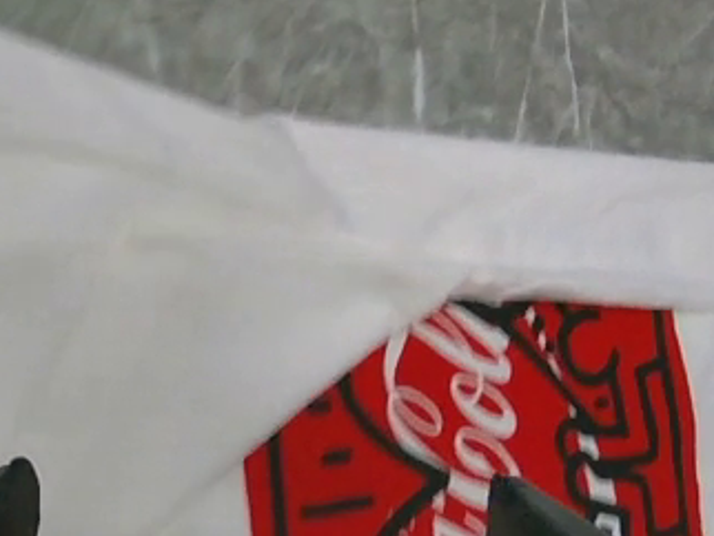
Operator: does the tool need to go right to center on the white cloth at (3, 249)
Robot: No
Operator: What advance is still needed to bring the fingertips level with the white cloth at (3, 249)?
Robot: 0.139m
